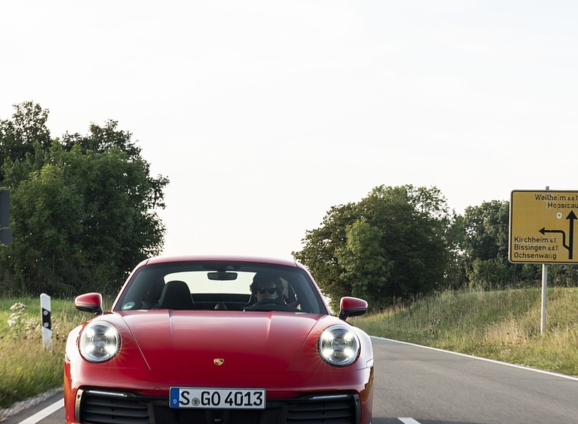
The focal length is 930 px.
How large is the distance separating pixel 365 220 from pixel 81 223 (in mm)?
28175

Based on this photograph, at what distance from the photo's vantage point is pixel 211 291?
26.9 feet

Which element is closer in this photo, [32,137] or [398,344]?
[398,344]

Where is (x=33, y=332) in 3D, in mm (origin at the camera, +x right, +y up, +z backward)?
(-3943, -1860, -14016)

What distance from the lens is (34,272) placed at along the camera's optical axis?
4929 centimetres

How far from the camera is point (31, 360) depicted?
10995 mm

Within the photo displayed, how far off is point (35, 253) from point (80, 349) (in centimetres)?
4401

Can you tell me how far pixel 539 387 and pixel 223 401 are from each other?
7441 millimetres

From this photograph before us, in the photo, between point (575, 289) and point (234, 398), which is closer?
point (234, 398)

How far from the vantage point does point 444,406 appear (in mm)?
9366

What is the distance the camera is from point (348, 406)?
581cm

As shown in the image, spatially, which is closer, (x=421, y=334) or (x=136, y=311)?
(x=136, y=311)

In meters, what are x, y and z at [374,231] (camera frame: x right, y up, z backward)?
(6.31, -1.48, -70.54)

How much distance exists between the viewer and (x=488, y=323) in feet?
101

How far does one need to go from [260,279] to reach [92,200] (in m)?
46.5

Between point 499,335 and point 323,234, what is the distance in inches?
2055

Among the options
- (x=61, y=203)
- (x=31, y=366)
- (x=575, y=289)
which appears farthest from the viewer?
(x=61, y=203)

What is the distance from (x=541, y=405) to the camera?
986 centimetres

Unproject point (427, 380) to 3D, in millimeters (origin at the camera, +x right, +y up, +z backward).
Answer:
(1795, -2196, -12192)

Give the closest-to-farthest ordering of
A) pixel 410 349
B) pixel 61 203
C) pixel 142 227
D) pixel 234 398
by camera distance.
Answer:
pixel 234 398 < pixel 410 349 < pixel 61 203 < pixel 142 227

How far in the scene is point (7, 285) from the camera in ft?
159

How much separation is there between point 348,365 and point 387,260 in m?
65.0

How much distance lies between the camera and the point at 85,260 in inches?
2006
